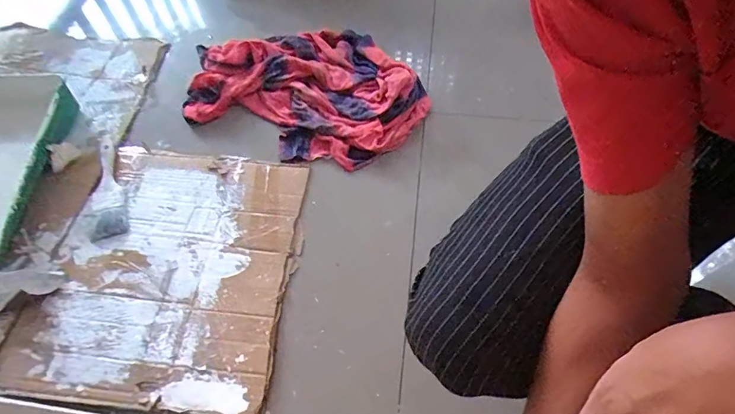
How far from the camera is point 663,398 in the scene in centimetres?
24.4

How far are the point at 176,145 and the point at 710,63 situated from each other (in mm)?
737

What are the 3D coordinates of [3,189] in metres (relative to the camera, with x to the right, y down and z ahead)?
(-0.651, -0.031, 0.794)

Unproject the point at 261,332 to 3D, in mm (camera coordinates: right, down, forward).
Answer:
(-142, 168, 597)

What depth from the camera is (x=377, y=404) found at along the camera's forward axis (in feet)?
1.845

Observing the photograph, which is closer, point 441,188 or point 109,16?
point 441,188

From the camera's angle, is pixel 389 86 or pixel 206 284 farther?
pixel 389 86

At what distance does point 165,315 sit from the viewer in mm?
612

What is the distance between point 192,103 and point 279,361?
18.56 inches

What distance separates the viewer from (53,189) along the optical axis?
2.283 ft

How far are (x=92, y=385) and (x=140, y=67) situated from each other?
588 millimetres

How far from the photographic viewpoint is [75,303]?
2.034ft

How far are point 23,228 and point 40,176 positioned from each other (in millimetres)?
83

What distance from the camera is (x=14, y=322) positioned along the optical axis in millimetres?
602

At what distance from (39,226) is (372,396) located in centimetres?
55.4

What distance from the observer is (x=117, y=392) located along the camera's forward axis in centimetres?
56.0

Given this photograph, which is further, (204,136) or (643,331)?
(204,136)

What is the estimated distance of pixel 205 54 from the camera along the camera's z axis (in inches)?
33.10

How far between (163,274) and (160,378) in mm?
145

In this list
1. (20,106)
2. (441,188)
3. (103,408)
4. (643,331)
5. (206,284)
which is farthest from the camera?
(20,106)

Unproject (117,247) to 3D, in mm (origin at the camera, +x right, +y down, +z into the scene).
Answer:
(-371, 60, 660)

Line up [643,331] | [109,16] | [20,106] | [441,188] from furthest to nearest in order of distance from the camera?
[109,16]
[20,106]
[441,188]
[643,331]

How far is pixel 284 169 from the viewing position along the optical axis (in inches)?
29.12
